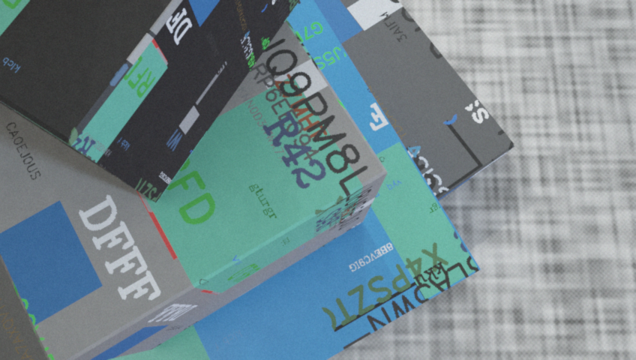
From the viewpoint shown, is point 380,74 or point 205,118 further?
point 380,74

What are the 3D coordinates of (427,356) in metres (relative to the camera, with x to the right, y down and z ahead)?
(0.048, 0.078, 0.239)

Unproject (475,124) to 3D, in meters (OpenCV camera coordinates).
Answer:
(0.072, -0.025, 0.250)

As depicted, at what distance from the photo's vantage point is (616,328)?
24.2 cm

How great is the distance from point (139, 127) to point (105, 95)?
0.016m

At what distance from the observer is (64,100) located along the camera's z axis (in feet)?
0.291

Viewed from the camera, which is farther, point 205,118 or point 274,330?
point 274,330

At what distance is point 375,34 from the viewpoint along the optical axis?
260mm

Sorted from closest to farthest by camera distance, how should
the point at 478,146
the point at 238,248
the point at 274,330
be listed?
the point at 238,248, the point at 274,330, the point at 478,146

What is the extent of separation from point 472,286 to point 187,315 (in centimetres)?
13.5

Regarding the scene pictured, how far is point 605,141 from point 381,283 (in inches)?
5.50

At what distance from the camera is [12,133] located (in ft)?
0.456

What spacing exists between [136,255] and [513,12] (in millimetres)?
231

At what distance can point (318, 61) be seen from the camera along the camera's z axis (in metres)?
0.230

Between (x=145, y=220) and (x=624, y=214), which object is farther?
(x=624, y=214)

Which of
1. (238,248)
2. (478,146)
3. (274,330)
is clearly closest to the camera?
(238,248)

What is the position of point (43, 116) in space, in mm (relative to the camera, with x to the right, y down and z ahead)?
(-44, -10, 88)

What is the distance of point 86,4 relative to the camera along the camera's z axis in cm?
9.3

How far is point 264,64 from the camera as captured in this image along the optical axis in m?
0.144

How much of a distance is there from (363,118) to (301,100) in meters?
0.086

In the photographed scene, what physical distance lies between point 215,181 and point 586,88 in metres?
0.211

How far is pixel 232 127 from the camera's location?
0.140 meters

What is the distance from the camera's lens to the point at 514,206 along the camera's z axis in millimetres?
255
